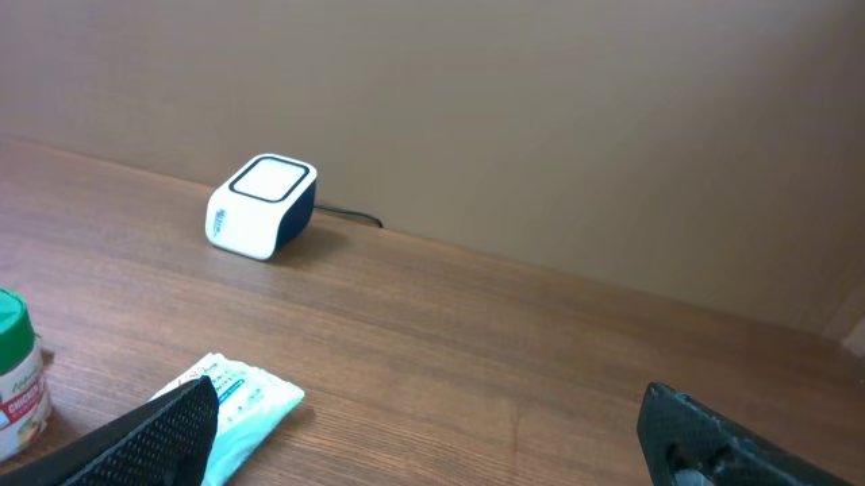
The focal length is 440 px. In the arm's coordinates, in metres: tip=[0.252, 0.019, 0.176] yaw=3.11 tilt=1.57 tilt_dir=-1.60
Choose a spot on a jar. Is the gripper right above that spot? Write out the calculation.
Jar: pixel (25, 402)
Spot straight below the gripper: below the picture
Error right in the picture ≈ -0.196 m
Error up in the picture ≈ 0.107 m
Picture right, in the arm's axes = (cos(yaw), sin(yaw)) = (cos(3.11), sin(3.11)) = (-1.000, 0.032)
Picture up, in the arm's axes = (-sin(yaw), cos(yaw)) = (-0.032, -1.000)
Move = error right × picture right + error up × picture up = -0.196 × (-1.000, 0.032) + 0.107 × (-0.032, -1.000) = (0.193, -0.113) m
Target = tip + move = (0.252, 0.019) + (0.193, -0.113) = (0.445, -0.094) m
Length of the move = √(0.193² + (-0.113)²) = 0.224 m
Lined up (within 0.02 m)? 0.224 ≥ 0.02, so no
